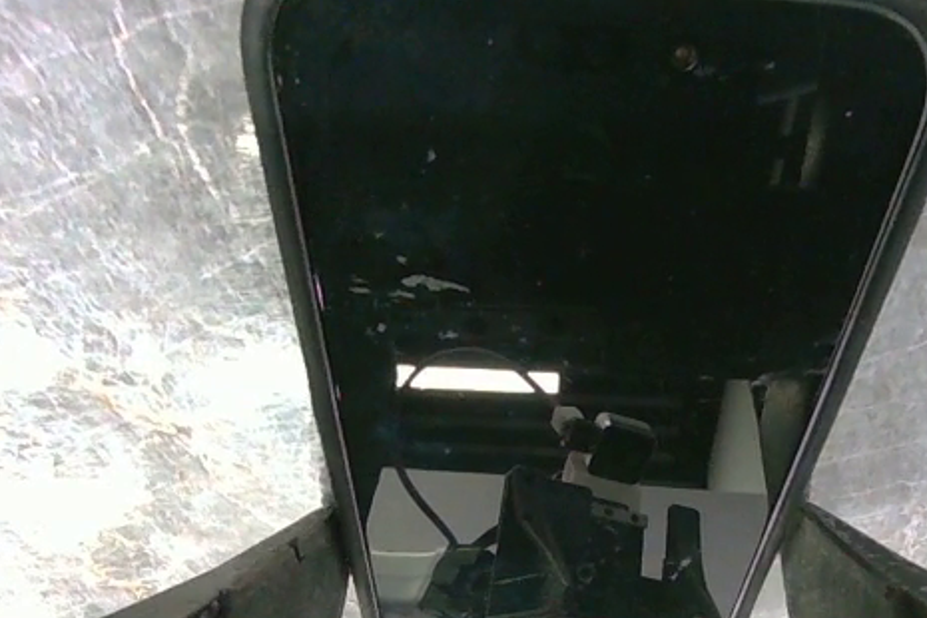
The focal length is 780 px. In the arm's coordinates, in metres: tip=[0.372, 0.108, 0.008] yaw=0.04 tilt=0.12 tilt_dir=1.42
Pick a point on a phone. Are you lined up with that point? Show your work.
Phone: at (595, 196)
Spot straight below the gripper: (565, 525)
Error right in the image ≈ 0.004 m
Error up in the image ≈ 0.072 m
Image right, in the arm's axes = (cos(yaw), sin(yaw)) = (cos(0.04), sin(0.04)) = (0.999, 0.040)
Image up, in the arm's axes = (-sin(yaw), cos(yaw)) = (-0.040, 0.999)
Move = error right × image right + error up × image up = 0.004 × (0.999, 0.040) + 0.072 × (-0.040, 0.999) = (0.001, 0.072) m
Goal = tip + move = (0.372, 0.108) + (0.001, 0.072) = (0.373, 0.180) m
Distance to move = √(0.001² + 0.072²) = 0.072 m
Lined up (within 0.02 m)? 0.072 ≥ 0.02, so no
